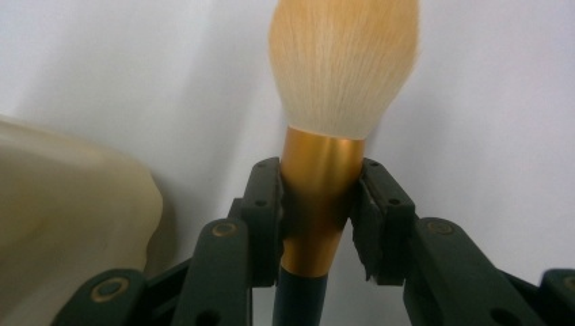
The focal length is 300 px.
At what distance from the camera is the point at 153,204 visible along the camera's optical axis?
0.120m

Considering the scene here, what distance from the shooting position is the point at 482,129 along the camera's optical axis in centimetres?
13.4

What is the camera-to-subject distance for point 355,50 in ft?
0.210

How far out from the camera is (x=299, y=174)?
0.276 ft

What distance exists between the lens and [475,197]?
13.3cm

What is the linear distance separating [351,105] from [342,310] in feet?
0.324

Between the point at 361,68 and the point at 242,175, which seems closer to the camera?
the point at 361,68

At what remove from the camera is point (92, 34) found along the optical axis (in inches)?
5.05

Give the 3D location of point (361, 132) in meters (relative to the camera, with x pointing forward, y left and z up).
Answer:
(0.075, -0.019, 0.008)

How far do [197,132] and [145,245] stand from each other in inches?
2.04

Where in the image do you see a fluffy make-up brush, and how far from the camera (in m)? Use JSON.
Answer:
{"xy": [319, 169], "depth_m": 0.081}

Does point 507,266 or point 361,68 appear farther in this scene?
point 507,266

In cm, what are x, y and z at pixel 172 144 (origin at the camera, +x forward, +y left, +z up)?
(12.8, 5.0, 0.8)

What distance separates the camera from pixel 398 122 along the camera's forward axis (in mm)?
133

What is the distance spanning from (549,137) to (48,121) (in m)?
0.226

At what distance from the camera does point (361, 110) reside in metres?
0.070

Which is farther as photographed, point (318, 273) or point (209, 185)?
point (209, 185)

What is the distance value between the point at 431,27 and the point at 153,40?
0.126m
